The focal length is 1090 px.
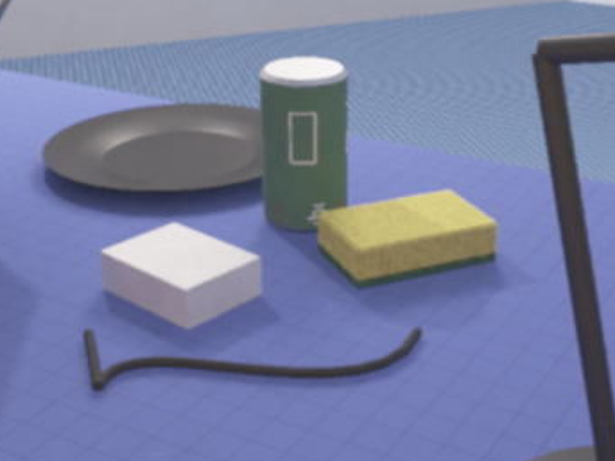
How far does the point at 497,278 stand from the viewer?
2.495 feet

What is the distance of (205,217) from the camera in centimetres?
87.0

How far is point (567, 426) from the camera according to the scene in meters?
0.596

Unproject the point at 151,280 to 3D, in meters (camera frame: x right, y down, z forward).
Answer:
(-0.100, 0.032, 0.716)

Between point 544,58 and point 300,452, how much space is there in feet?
0.830

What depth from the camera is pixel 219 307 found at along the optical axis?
0.719 meters

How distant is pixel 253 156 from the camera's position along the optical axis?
3.231 feet

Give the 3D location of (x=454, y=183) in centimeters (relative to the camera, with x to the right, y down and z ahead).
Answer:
(12.5, -3.9, 92.7)

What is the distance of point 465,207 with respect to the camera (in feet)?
2.626

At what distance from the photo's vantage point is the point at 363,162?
0.979 meters

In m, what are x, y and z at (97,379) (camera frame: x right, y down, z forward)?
(-0.119, 0.084, 0.641)

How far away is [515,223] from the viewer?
0.848 meters

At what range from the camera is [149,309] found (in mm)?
727
